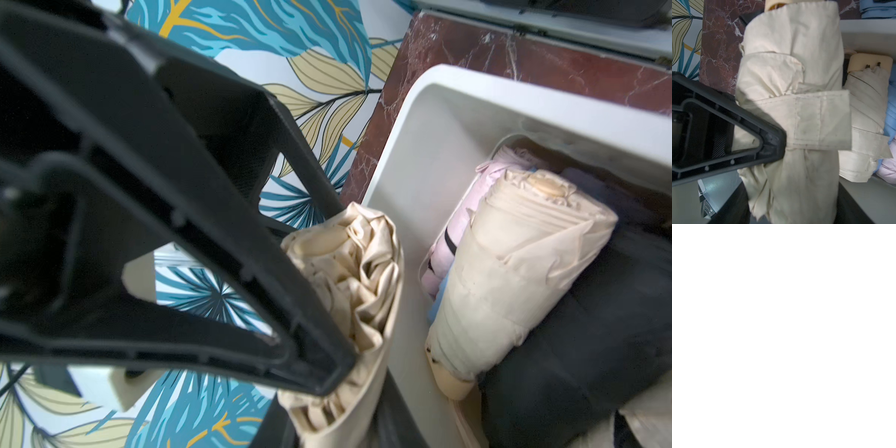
**How far is the umbrella at pixel (797,77) displaced sideways from the gripper fingers? Answer in millimetres.**
right: 4

**Depth to the umbrella at pixel (797,77), please. Answer in millimetres. Number only.**
70

